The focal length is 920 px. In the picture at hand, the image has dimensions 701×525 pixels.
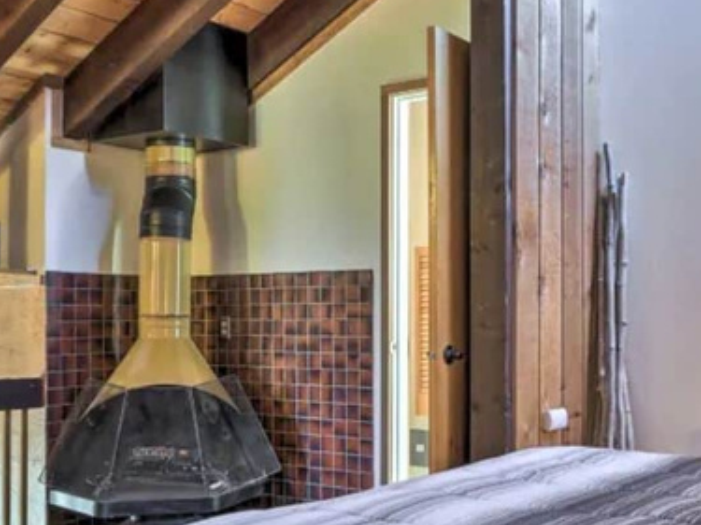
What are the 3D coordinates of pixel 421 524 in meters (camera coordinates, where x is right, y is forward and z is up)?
(0.12, 1.44, -0.41)

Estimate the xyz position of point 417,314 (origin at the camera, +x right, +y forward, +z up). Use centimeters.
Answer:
(33, 421, -24)

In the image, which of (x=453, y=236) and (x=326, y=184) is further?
(x=326, y=184)

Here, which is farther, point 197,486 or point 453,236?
point 197,486

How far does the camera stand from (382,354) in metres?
4.00

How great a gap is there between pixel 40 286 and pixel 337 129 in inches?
58.6

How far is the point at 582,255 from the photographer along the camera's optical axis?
10.6ft

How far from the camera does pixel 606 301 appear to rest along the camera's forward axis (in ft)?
10.7

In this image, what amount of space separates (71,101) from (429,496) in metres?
3.22

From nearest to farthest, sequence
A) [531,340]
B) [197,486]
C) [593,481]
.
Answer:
[593,481], [531,340], [197,486]

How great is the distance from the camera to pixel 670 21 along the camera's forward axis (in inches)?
129

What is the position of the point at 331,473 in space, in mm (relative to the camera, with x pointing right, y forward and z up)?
(-60, 4153, -947)

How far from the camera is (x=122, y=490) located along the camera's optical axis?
385 cm

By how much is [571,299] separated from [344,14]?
1.81 m

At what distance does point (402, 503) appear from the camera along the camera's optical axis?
158 centimetres

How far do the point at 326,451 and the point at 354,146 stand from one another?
4.49 feet

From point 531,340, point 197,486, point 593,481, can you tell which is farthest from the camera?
point 197,486

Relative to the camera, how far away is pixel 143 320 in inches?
168

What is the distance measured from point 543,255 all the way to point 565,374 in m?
0.44

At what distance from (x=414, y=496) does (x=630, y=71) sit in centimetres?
227

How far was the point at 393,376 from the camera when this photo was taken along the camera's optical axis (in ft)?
13.1

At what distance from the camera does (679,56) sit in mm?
3231
